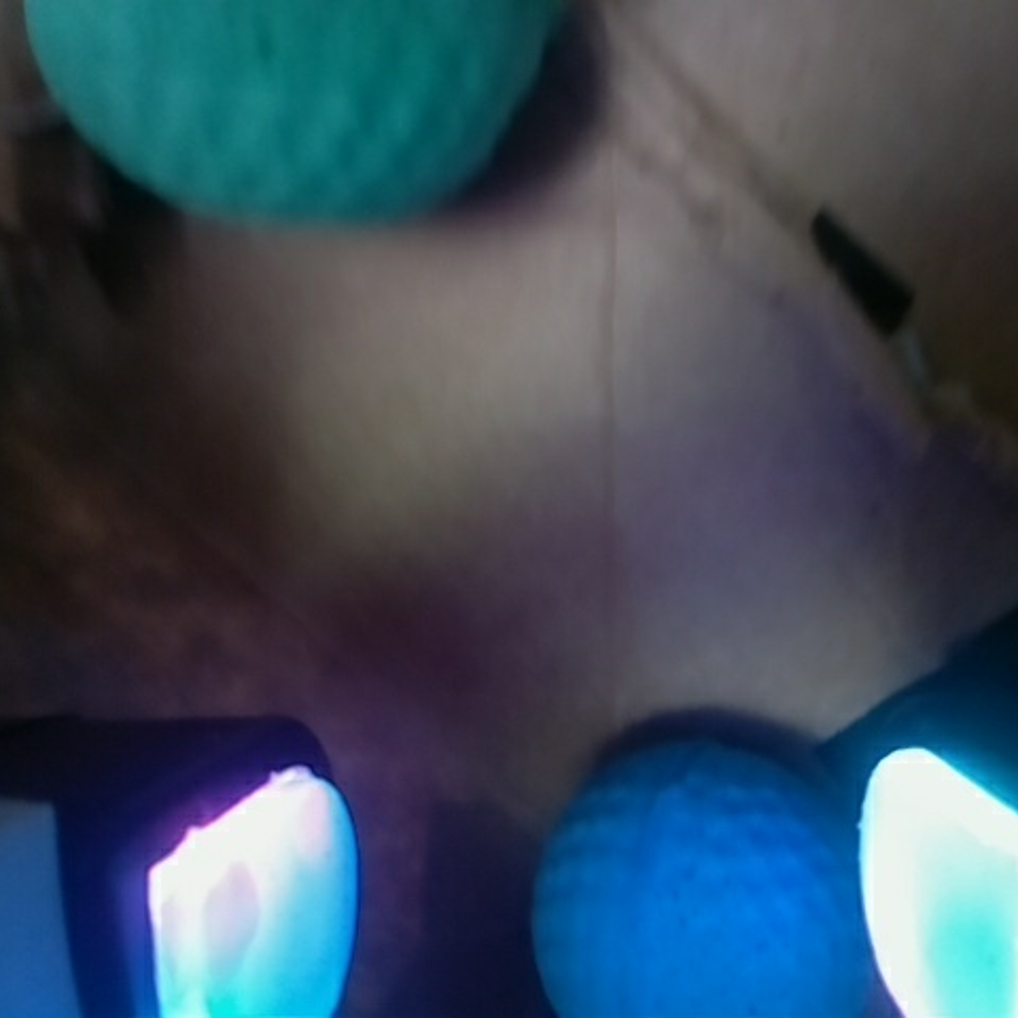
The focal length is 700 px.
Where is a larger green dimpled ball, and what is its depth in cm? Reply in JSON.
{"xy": [291, 96], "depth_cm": 4.3}
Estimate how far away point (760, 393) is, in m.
0.08
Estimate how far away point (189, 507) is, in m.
0.10
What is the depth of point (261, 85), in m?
0.04
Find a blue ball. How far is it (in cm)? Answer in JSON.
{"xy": [681, 881], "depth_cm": 7.4}
